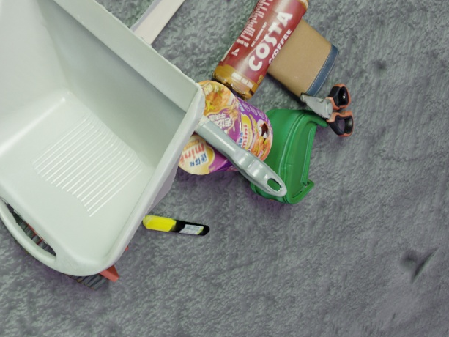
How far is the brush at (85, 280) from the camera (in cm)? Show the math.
Edges: (16, 222), (119, 277)
Actual span parallel to the image plane ≈ 13.3 cm
Apparent span = √((119 − 16)² + (277 − 222)²) = 117 px
Focal length ≈ 670 px
Depth = focal length × actual span / apparent span = 670 × 13.3 / 117 = 76.2 cm
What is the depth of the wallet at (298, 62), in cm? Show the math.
Edges: (323, 36), (287, 89)
Actual span parallel to the image plane ≈ 8.5 cm
Apparent span = √((323 − 287)² + (89 − 36)²) = 64 px
Depth = focal length × actual span / apparent span = 670 × 8.5 / 64 = 89.0 cm
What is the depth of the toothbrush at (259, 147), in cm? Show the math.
Edges: (234, 96), (265, 195)
Actual span parallel to the image plane ≈ 14.5 cm
Apparent span = √((265 − 234)² + (195 − 96)²) = 104 px
Depth = focal length × actual span / apparent span = 670 × 14.5 / 104 = 93.4 cm
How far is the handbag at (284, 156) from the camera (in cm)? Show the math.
Edges: (300, 110), (280, 202)
Actual span parallel to the image plane ≈ 13.1 cm
Apparent span = √((300 − 280)² + (202 − 110)²) = 94 px
Depth = focal length × actual span / apparent span = 670 × 13.1 / 94 = 93.4 cm
